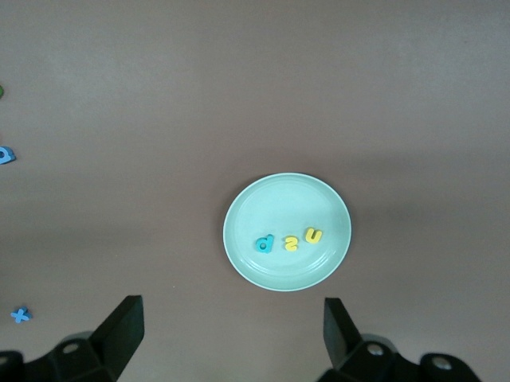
Question: How far is the blue plate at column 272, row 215 from where the picture was taken?
A: 0.488 m
B: 0.958 m
Answer: A

Question: Could you work out how far sideways the hand has to go to line up with the blue plate?
A: 0.038 m to the left
B: 0.038 m to the right
Answer: B

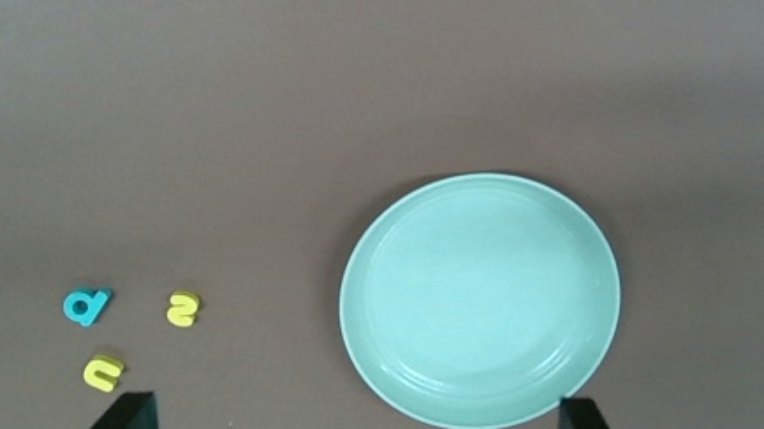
Question: How far is the blue plate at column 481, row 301 from where the picture was taken?
A: 0.499 m
B: 0.815 m
Answer: A

Question: Could you work out how far sideways the hand has to go to line up with the blue plate?
A: 0.067 m to the left
B: 0.067 m to the right
Answer: B

